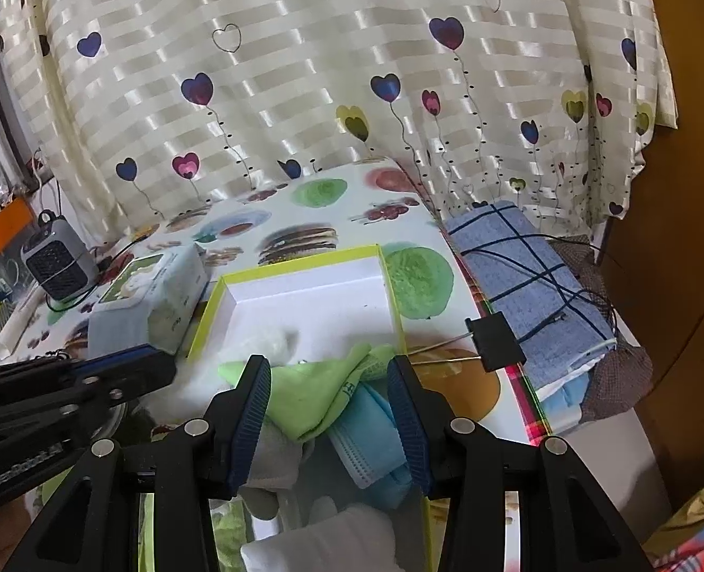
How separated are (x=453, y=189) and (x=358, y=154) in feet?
0.662

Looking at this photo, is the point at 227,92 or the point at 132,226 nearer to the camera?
the point at 227,92

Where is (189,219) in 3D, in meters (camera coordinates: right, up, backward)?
(-0.285, 0.119, -0.518)

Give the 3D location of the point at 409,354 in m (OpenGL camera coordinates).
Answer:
(0.042, -0.050, -0.232)

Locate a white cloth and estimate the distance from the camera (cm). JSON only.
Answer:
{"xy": [328, 557], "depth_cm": 9.8}

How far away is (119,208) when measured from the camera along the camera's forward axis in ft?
1.842

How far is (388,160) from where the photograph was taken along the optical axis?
0.516m

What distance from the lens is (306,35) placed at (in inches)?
16.11

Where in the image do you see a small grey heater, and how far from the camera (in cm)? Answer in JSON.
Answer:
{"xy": [58, 259], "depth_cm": 34.8}

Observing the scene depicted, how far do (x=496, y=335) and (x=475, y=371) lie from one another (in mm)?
36

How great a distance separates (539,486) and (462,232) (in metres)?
0.569

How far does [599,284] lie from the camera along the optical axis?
48.4 cm

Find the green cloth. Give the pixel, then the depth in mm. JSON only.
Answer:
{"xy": [323, 393], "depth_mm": 154}

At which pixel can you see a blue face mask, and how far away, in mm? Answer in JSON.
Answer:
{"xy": [370, 444], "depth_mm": 133}

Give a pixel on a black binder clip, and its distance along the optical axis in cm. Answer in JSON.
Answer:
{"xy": [495, 335], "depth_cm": 22.5}

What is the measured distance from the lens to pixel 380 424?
143 millimetres

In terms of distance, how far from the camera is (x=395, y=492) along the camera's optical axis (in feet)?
0.422

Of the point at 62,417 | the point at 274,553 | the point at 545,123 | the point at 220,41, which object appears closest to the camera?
the point at 62,417

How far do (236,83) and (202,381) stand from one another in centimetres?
47.1

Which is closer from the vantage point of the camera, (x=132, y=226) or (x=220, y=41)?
(x=220, y=41)

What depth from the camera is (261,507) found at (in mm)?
121

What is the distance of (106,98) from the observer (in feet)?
1.283

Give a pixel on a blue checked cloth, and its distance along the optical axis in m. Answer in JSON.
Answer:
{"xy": [524, 272], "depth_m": 0.496}
